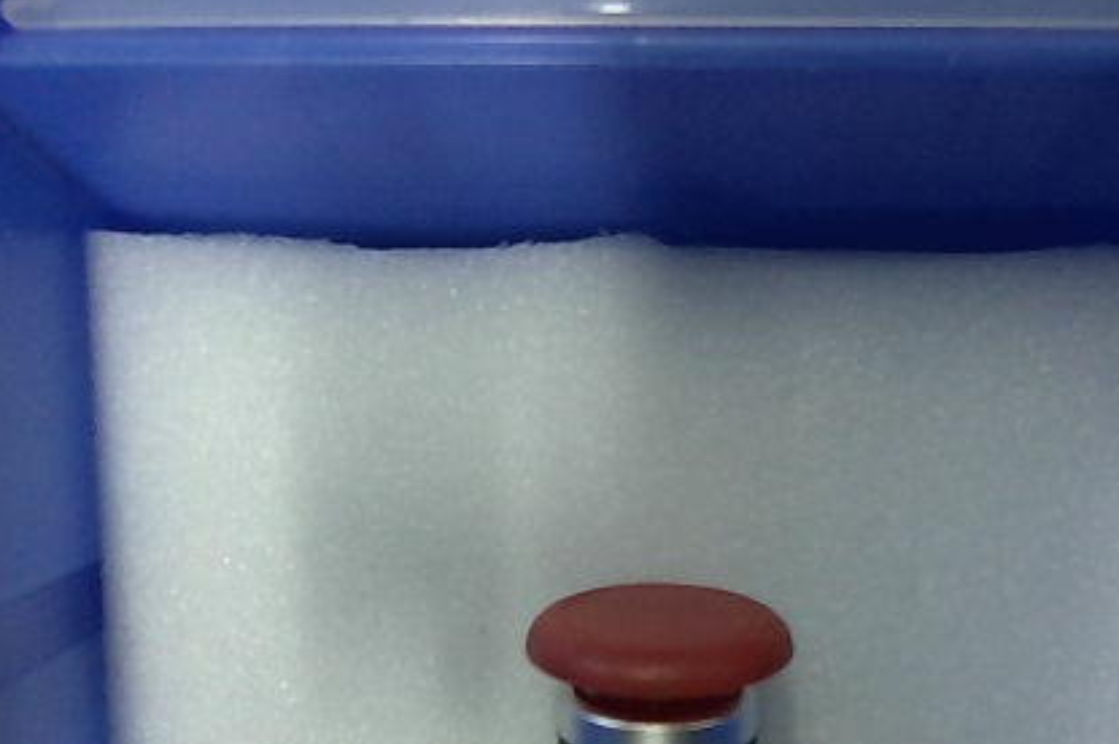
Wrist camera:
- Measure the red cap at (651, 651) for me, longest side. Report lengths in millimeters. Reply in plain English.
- Best guess, 37 millimeters.
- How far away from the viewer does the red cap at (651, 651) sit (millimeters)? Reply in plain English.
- Close to 169 millimeters.
